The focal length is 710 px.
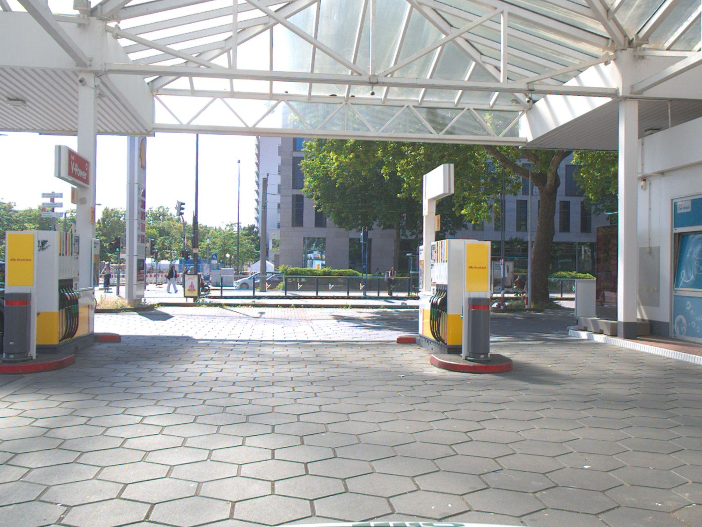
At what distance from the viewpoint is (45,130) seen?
757 inches

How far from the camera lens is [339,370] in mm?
10336

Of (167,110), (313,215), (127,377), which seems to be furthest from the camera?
(313,215)

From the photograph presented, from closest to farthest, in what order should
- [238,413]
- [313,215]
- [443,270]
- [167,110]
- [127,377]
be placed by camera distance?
[238,413] → [127,377] → [443,270] → [167,110] → [313,215]

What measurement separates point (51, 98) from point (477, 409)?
12.4 m

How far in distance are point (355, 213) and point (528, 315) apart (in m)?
44.8

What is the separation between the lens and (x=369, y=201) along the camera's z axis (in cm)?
6517

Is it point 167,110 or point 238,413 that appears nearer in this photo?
point 238,413

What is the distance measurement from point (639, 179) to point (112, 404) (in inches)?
504

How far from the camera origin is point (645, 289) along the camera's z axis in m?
15.9

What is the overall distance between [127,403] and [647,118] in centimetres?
1395

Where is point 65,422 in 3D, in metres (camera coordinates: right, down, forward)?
(-2.65, 1.41, 6.68)

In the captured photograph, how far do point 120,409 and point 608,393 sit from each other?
558 cm

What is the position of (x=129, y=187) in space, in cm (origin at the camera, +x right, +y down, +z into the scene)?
(-781, -255, 2515)

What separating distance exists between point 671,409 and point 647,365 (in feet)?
12.5

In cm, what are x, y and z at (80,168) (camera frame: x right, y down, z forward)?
(-483, -162, 1280)

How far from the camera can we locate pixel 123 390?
8422mm

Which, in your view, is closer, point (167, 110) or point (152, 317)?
point (167, 110)

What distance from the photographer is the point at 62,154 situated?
11924 mm

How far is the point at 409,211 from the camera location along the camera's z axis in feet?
209

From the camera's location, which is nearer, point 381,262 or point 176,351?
point 176,351

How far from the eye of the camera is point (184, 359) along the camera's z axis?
452 inches

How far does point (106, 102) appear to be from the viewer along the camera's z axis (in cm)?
1614
